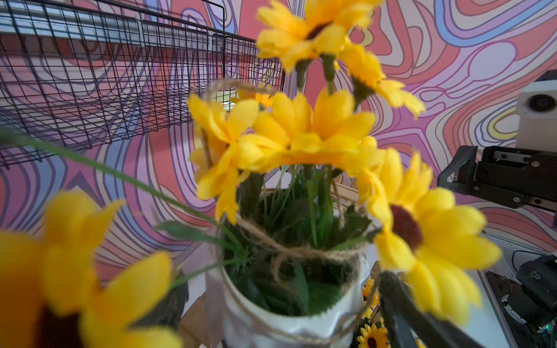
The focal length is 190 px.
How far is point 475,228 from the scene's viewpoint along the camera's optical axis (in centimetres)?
6.0

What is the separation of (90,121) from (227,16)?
1.172 feet

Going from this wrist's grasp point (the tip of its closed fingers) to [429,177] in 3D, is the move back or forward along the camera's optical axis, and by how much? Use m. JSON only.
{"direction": "back", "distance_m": 0.023}

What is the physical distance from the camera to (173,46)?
34.5cm

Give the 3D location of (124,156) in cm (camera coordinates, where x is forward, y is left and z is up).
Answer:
(34.0, 27.3, 2.4)

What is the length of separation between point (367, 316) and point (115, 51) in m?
0.504

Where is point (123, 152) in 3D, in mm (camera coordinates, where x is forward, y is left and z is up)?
(337, 272, 30)

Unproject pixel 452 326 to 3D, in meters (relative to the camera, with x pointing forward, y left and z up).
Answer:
(0.059, -0.053, -0.045)

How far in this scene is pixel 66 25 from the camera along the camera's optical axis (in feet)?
0.700

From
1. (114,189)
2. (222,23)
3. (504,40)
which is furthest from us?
(504,40)

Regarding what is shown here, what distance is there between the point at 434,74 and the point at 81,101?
0.839 meters

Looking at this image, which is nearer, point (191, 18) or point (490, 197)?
point (490, 197)

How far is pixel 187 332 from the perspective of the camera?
131 millimetres

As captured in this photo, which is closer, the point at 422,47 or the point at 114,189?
the point at 114,189

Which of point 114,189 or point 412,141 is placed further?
point 412,141

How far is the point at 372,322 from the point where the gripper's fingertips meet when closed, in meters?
0.246

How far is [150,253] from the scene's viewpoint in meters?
0.435

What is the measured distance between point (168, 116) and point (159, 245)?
279 mm

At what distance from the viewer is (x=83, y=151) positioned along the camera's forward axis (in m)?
0.288

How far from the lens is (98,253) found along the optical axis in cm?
34.3

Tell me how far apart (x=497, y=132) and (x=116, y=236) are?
1.008 m

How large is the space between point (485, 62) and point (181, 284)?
2.742 ft

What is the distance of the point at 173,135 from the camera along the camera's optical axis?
1.379ft

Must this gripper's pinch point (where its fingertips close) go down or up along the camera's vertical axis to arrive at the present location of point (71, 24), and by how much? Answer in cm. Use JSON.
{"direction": "up", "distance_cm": 20.3}

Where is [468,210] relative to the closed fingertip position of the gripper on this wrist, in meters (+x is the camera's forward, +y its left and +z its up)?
(-0.033, -0.061, 0.039)

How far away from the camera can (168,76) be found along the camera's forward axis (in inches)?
14.63

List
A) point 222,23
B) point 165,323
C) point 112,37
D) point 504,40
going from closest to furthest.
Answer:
point 165,323 → point 112,37 → point 222,23 → point 504,40
